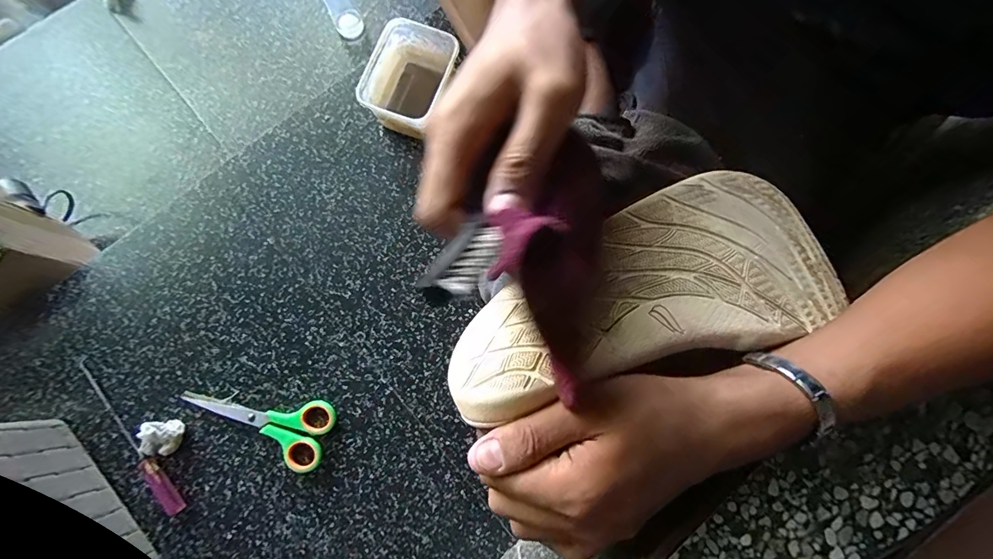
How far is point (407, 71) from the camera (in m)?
0.426
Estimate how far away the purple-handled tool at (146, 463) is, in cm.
40.5
